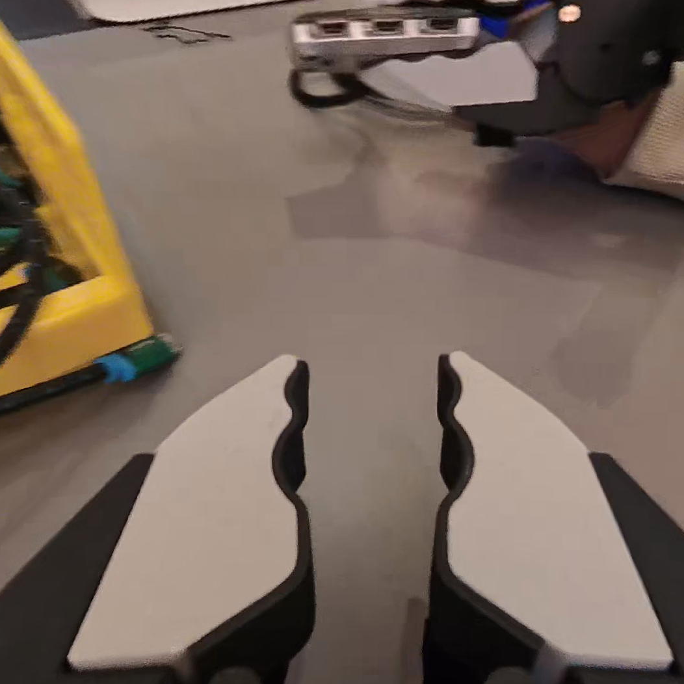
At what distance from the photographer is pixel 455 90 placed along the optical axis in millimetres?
276

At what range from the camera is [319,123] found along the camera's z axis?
397 millimetres

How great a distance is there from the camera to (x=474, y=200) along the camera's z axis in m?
0.34

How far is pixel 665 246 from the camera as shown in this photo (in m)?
0.31

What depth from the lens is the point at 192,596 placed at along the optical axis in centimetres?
6.6

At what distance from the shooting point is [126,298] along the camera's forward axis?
20.6 centimetres

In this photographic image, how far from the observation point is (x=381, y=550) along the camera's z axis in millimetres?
187

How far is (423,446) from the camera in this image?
217 mm

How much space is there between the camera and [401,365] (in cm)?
24.8
